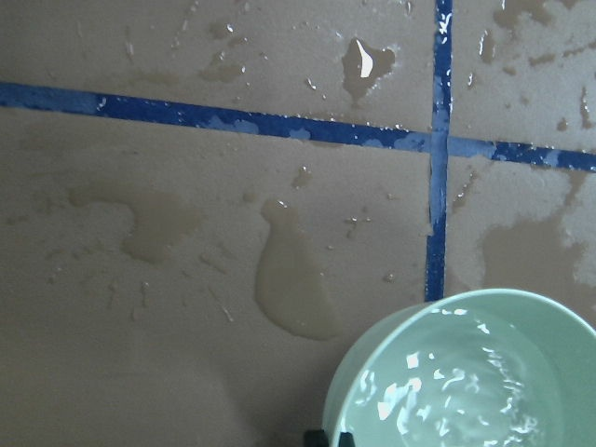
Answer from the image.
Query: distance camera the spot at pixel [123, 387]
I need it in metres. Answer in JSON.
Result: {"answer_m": 0.180}
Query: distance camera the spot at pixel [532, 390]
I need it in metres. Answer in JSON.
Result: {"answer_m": 0.204}
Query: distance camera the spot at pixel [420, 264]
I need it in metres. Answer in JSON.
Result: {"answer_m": 0.213}
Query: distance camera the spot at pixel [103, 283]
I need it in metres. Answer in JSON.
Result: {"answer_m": 0.180}
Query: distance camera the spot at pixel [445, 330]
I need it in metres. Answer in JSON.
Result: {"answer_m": 0.198}
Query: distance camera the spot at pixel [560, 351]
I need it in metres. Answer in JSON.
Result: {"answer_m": 0.194}
